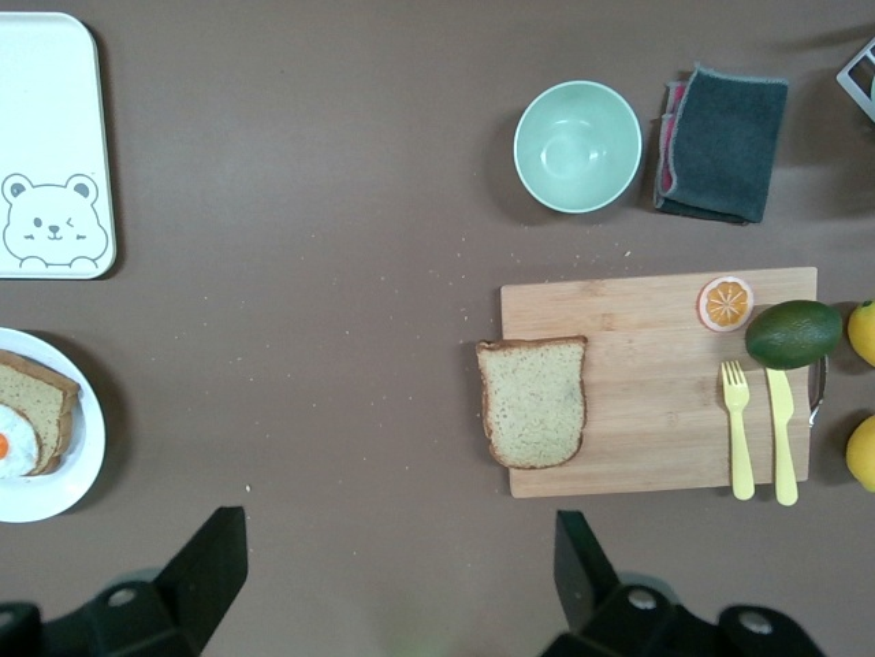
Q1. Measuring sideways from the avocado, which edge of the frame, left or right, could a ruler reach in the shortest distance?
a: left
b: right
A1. b: right

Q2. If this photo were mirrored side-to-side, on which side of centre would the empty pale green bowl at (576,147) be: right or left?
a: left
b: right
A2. a: left

